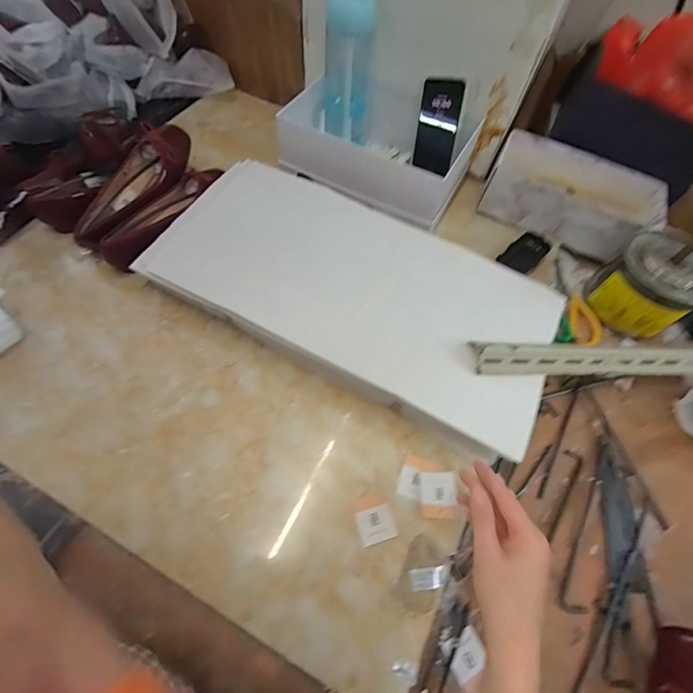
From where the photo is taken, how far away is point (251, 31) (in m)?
0.72

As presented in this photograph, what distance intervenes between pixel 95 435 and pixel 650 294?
0.78 meters

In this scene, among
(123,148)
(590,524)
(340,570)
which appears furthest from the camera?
(123,148)

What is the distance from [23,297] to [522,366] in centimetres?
73.7

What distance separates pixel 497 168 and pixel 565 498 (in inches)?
19.86

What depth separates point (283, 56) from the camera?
76.1 cm

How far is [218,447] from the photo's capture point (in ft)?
1.55

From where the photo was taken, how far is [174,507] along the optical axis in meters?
0.44

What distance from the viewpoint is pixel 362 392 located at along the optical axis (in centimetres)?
49.5

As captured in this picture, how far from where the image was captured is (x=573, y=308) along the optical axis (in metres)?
0.62

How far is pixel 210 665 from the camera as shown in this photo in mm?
375

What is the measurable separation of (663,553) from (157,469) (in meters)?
0.64

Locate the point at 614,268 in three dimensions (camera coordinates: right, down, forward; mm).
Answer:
(410, -119, 576)

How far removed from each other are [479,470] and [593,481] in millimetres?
244

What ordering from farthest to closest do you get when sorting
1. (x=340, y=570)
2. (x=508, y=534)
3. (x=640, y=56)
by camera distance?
(x=640, y=56), (x=340, y=570), (x=508, y=534)

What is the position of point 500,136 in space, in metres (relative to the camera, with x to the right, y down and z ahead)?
(0.266, -0.362, 0.650)

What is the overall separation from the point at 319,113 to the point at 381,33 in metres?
0.17

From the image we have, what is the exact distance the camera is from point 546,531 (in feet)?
1.50

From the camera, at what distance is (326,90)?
66.0 cm

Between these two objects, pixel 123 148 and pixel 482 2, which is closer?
pixel 482 2

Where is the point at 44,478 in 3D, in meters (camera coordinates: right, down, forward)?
(-0.358, 0.156, 0.446)

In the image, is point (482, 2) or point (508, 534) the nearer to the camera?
point (508, 534)

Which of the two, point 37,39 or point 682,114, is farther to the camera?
point 37,39
